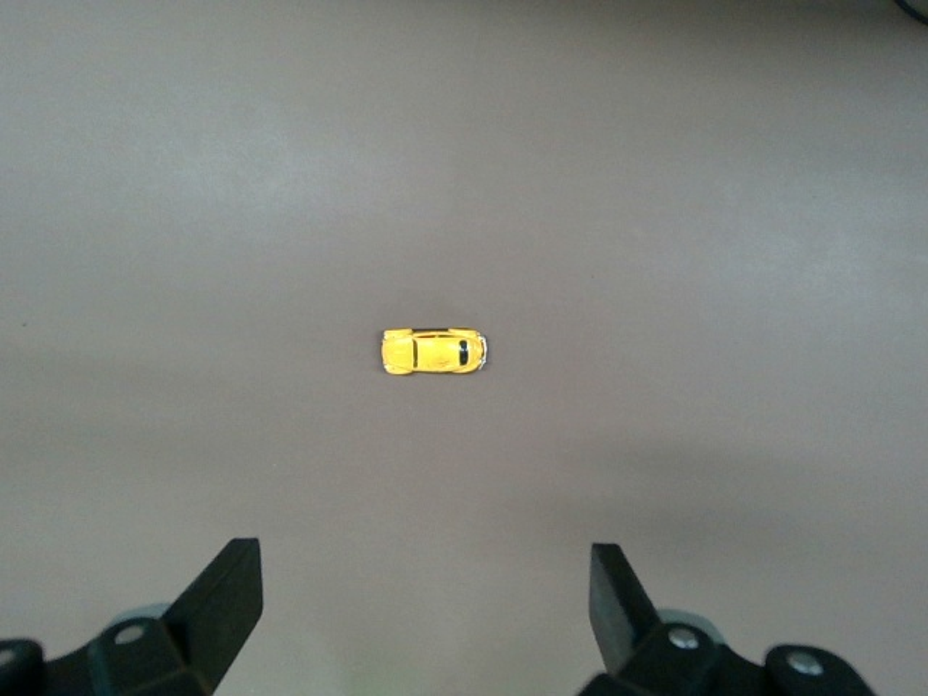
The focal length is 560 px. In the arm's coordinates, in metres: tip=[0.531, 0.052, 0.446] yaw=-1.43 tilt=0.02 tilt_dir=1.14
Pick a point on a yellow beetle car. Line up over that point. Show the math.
Yellow beetle car: at (456, 351)
Where the gripper would land: (461, 366)
Gap right in the picture ≈ -0.006 m
Gap up in the picture ≈ 0.017 m
Picture right, in the arm's axes = (cos(yaw), sin(yaw)) = (cos(-1.43), sin(-1.43)) = (0.140, -0.990)
Picture up, in the arm's axes = (-sin(yaw), cos(yaw)) = (0.990, 0.140)
Move = gap right * picture right + gap up * picture up = -0.006 * (0.140, -0.990) + 0.017 * (0.990, 0.140) = (0.016, 0.008) m
Goal = tip + move = (0.531, 0.052) + (0.016, 0.008) = (0.547, 0.060) m
Distance to move = sqrt(0.016^2 + 0.008^2) = 0.018 m
Lined up already (within 0.02 m)? 0.018 < 0.02, so yes
